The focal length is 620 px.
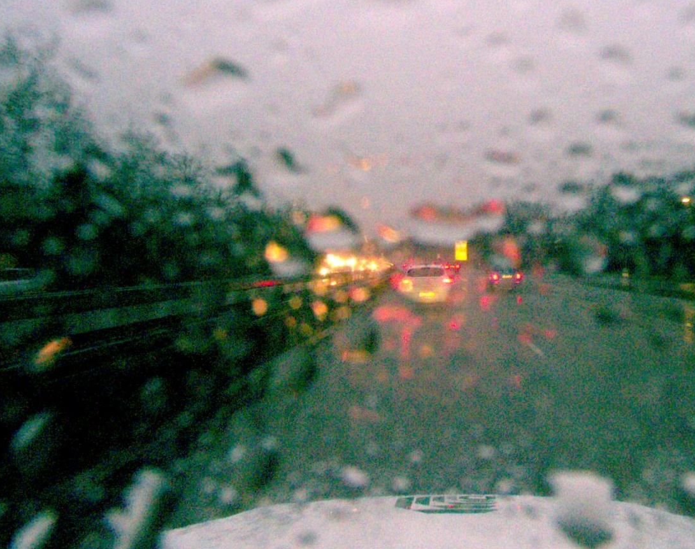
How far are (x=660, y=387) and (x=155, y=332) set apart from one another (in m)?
5.96

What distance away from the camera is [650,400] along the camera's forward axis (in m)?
6.24

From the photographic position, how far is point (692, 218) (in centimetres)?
2316

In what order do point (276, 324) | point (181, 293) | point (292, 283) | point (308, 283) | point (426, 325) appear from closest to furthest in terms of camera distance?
1. point (181, 293)
2. point (276, 324)
3. point (292, 283)
4. point (308, 283)
5. point (426, 325)

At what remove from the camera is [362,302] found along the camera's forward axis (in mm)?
23451

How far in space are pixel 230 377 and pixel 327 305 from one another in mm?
13011

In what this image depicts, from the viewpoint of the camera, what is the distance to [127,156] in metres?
50.5

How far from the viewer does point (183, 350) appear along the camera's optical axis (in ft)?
30.4

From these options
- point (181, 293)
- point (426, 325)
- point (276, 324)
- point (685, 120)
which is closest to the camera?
point (181, 293)

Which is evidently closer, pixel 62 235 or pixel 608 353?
pixel 608 353

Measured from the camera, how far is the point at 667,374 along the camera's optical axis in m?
7.69

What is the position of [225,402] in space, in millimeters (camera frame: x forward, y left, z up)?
(7224, 1315, -1414)

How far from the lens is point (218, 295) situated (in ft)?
34.5

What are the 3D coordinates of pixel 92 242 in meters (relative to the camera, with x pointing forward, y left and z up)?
(47.52, 17.90, 2.24)

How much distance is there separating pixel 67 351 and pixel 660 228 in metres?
23.4

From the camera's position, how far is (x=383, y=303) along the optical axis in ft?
63.0

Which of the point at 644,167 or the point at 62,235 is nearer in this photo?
the point at 644,167

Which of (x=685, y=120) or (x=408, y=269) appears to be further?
(x=685, y=120)

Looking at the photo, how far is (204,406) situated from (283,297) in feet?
25.2

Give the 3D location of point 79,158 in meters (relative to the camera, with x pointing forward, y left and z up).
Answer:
(41.36, 16.37, 7.15)

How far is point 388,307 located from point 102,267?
106ft

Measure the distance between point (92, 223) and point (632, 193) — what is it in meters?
37.3

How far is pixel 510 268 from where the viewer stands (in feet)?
98.5
